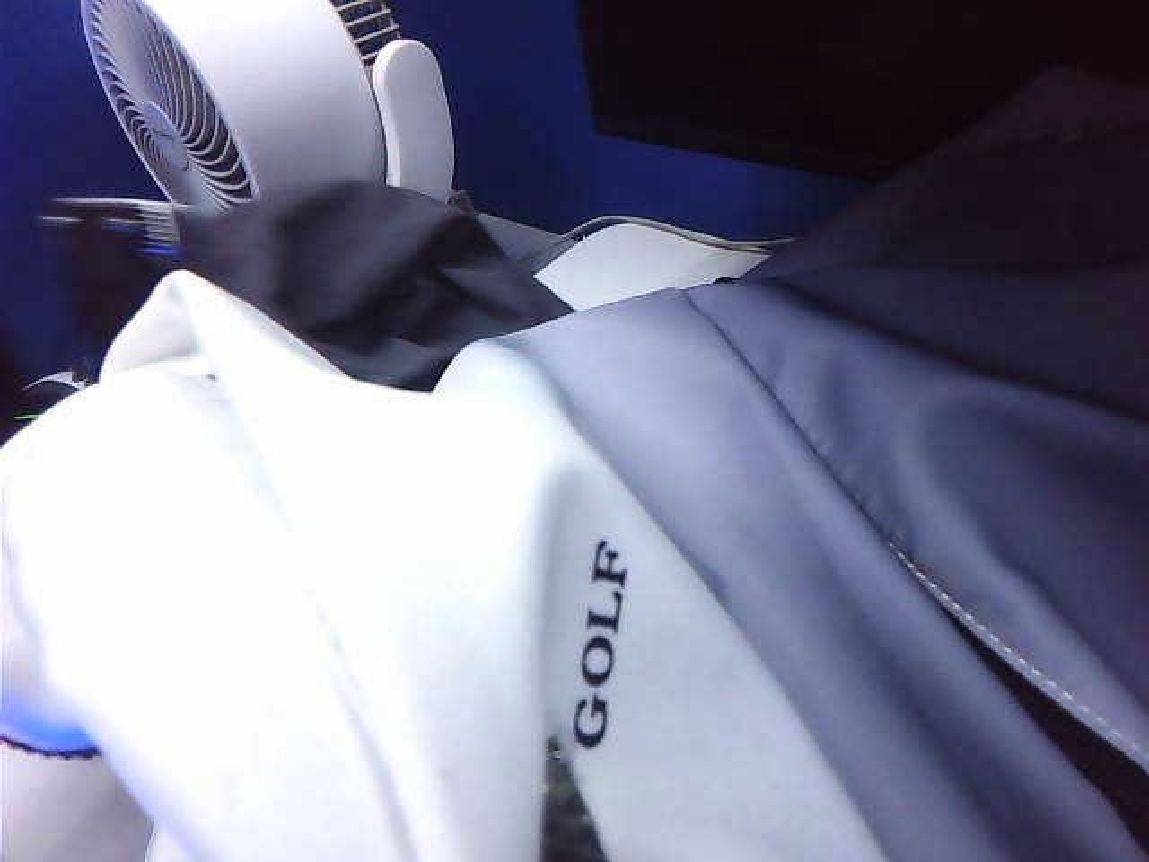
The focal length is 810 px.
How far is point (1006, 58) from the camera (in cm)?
31.9
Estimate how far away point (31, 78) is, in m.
0.589
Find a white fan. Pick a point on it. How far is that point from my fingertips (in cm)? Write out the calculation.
Where the fingertips would meet: at (508, 746), depth ≈ 9.6 cm
White fan: at (241, 99), depth ≈ 50.5 cm
Ahead = object depth - fingertip depth = 50.5 - 9.6 = 40.9 cm
Right of the fingertips ≈ -20.2 cm
Down from the fingertips ≈ -23.9 cm
Straight-line distance = √(ahead² + right² + down²) = √(40.9² + (-20.2)² + (-23.9)²) = 51.5 cm
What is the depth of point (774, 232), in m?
0.621
